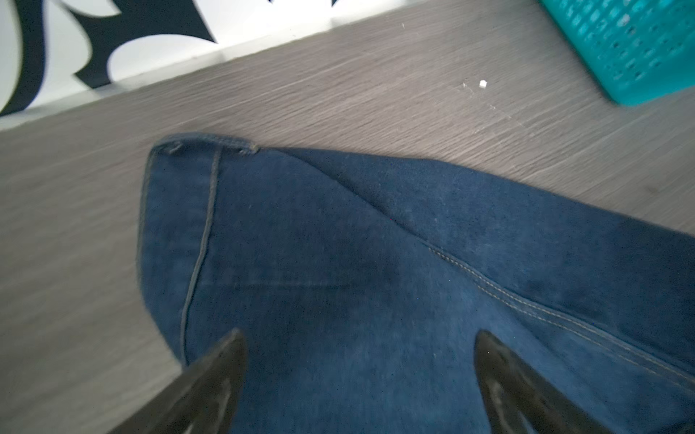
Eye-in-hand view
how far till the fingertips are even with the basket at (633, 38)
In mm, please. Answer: 188 mm
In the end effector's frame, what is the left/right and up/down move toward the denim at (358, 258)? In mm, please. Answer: right by 4 mm / down by 21 mm
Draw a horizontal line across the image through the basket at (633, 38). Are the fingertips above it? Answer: no
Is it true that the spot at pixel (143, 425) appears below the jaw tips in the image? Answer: yes
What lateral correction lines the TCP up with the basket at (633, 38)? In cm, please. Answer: right by 24.3 cm
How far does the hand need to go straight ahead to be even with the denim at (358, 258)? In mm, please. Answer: 80 mm
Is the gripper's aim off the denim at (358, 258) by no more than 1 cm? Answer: no
